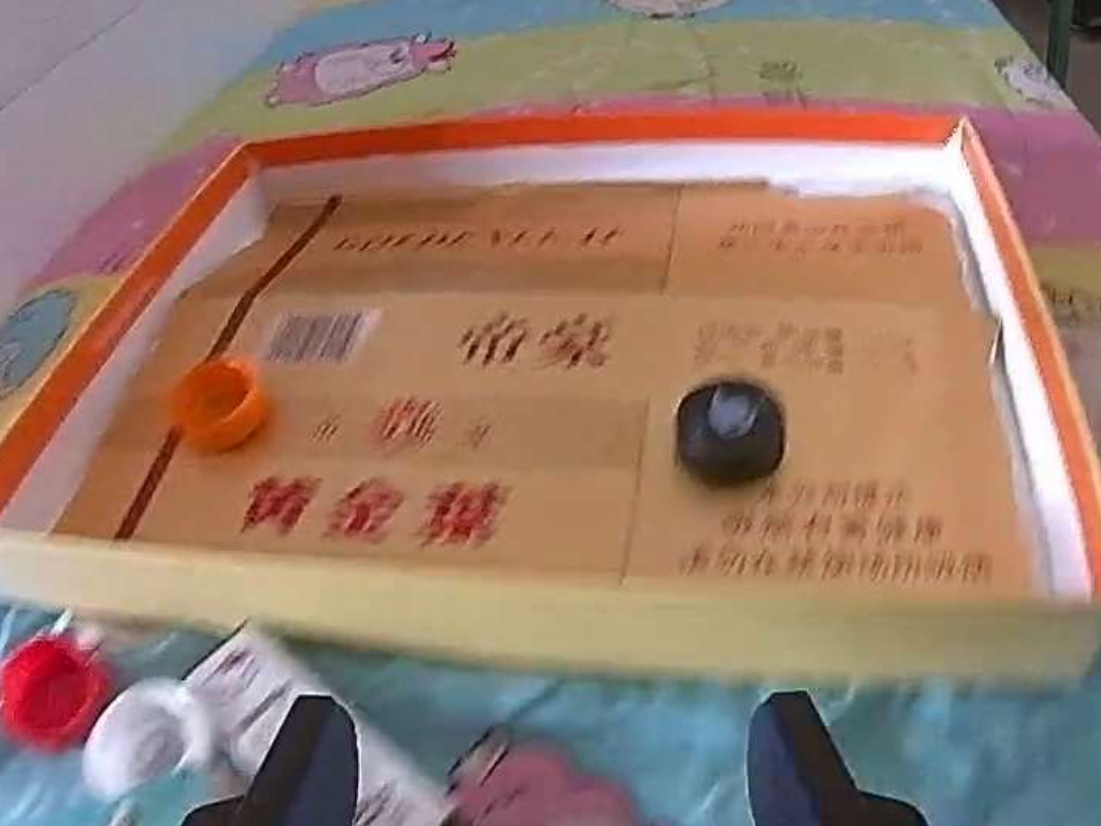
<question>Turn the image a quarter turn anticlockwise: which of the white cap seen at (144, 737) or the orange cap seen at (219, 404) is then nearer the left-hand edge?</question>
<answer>The orange cap.</answer>
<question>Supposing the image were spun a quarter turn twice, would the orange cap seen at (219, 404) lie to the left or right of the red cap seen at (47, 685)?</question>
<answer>Left.</answer>
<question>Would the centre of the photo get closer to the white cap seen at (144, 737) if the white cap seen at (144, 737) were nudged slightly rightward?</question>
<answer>Yes.</answer>
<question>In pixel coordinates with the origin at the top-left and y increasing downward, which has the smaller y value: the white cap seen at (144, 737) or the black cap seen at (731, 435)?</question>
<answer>The black cap.</answer>
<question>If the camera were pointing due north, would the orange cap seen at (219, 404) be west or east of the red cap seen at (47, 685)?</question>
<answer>East.</answer>
